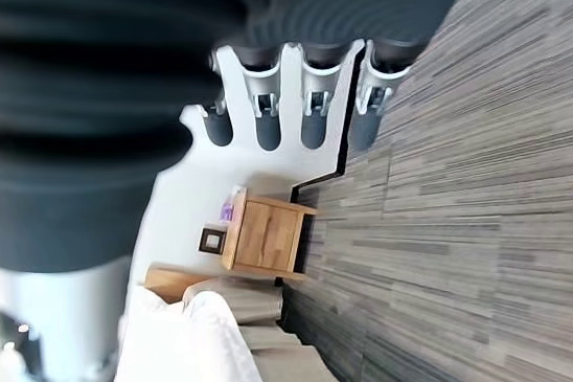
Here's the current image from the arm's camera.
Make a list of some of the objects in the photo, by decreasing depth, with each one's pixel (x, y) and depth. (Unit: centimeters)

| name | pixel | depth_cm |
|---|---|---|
| dark picture frame | [212, 240] | 194.0 |
| wooden nightstand | [262, 237] | 169.5 |

